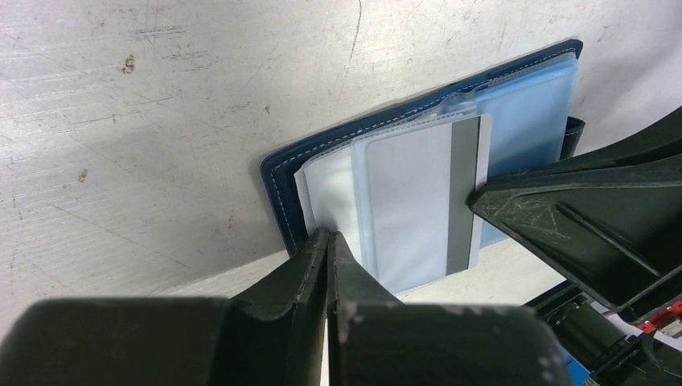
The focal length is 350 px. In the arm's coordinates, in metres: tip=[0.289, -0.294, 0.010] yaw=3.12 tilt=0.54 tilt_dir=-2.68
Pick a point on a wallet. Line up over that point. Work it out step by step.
Wallet: pixel (375, 180)
Going straight down, the gripper lands at: (322, 230)
Offset right in the picture: about 0.020 m
Offset up in the picture: about 0.024 m
Picture right, in the arm's axes = (cos(yaw), sin(yaw)) = (cos(3.12), sin(3.12)) = (-1.000, 0.022)
Picture up, in the arm's axes = (-sin(yaw), cos(yaw)) = (-0.022, -1.000)
Move = offset right * picture right + offset up * picture up = 0.020 * (-1.000, 0.022) + 0.024 * (-0.022, -1.000) = (-0.021, -0.024) m
Goal = tip + move = (0.289, -0.294) + (-0.021, -0.024) = (0.268, -0.318) m
Distance to move = sqrt((-0.021)^2 + (-0.024)^2) = 0.032 m
Lined up already (within 0.02 m)? 0.032 >= 0.02, so no
